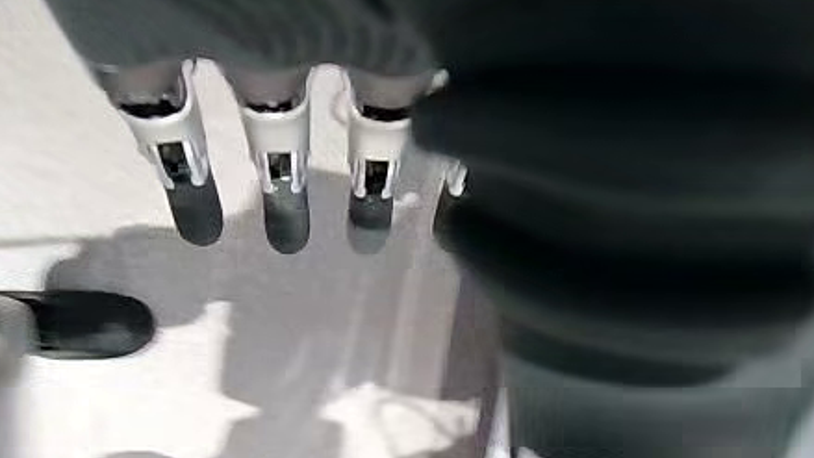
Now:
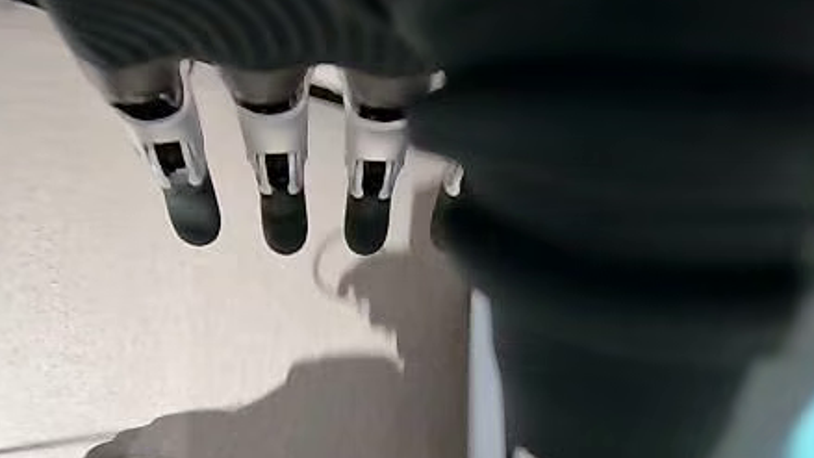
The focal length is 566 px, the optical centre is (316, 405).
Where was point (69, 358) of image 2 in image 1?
[35, 173]
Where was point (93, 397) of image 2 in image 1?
[62, 219]
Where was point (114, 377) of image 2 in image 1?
[83, 199]
